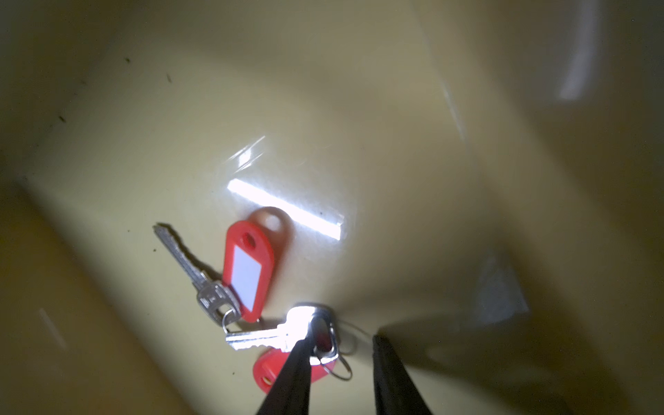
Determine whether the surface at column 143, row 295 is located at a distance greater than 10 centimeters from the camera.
Yep.
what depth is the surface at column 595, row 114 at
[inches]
2.4 inches.
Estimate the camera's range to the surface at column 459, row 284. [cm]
8.3 centimeters.
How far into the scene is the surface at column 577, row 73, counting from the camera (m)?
0.060 meters.
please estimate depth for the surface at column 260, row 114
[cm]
8.1 centimeters.
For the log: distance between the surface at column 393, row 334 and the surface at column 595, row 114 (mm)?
90 millimeters.
